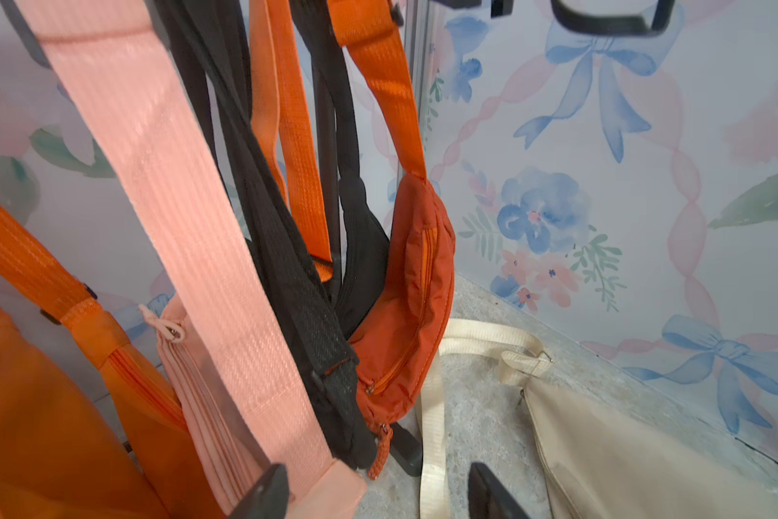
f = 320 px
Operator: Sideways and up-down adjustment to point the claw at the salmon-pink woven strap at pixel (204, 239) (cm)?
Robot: 7.9 centimetres to the left, 4.2 centimetres up
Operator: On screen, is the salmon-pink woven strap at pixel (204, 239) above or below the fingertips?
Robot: above
